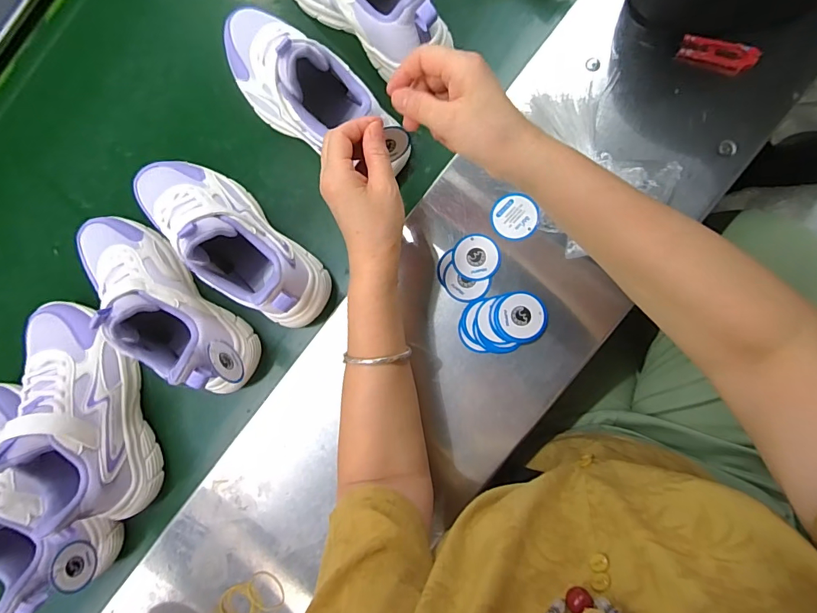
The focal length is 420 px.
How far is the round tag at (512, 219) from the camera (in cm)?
43.9
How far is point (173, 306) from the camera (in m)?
0.41
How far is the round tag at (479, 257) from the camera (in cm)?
44.0
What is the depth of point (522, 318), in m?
0.42
